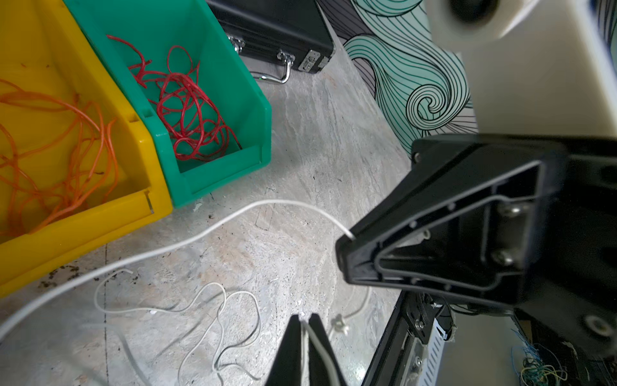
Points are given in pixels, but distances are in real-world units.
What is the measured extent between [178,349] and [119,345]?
1.70 inches

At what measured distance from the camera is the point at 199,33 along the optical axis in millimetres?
244

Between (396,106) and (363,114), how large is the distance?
0.562 feet

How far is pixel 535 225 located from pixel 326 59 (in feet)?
1.371

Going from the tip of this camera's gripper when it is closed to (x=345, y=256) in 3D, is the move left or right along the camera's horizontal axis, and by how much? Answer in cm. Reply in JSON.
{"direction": "right", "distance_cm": 1.8}

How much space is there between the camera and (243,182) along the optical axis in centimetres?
27.5

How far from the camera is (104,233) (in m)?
0.156

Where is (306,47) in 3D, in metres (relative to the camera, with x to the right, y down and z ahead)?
(0.005, -0.239, 0.367)

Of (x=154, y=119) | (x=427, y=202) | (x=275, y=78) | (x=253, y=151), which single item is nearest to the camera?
(x=427, y=202)

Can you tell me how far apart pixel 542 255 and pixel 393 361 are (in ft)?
1.016

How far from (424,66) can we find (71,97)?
2.179 ft

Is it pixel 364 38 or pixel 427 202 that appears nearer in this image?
pixel 427 202

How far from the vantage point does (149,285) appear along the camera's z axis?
0.620 feet

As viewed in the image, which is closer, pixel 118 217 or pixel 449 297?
pixel 449 297

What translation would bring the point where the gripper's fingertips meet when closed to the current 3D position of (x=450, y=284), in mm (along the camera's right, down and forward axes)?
(66, -15, 2)

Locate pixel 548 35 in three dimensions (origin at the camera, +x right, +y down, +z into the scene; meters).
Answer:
(0.083, -0.052, 0.074)

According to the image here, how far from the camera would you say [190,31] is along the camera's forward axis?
246 millimetres

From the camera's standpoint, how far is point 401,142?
649 millimetres

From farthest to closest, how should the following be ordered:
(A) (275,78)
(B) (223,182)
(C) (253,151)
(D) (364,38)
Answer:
(D) (364,38), (A) (275,78), (C) (253,151), (B) (223,182)

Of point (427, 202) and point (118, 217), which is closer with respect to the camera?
point (427, 202)

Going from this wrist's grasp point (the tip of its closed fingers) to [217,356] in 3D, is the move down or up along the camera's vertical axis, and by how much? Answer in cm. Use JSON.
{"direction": "down", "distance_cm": 8.6}

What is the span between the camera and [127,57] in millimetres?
226

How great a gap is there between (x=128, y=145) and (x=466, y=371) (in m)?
0.614

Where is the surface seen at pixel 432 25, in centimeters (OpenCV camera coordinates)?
(5.4, -6.8, 9.1)

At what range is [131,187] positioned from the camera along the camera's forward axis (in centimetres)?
20.1

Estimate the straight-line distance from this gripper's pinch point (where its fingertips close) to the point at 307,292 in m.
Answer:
0.192

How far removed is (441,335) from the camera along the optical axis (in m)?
0.401
